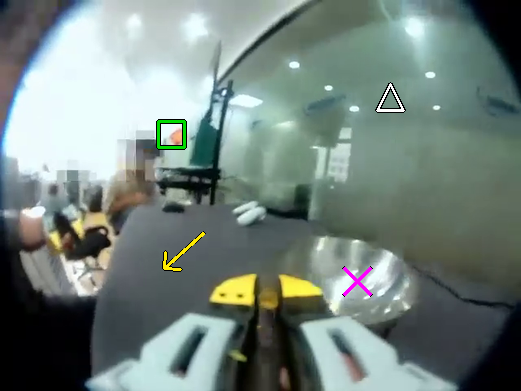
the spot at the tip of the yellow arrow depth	253 mm
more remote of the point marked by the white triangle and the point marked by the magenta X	The point marked by the white triangle
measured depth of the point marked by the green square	2587 mm
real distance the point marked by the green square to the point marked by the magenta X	3282 mm
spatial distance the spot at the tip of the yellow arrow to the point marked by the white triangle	803 mm
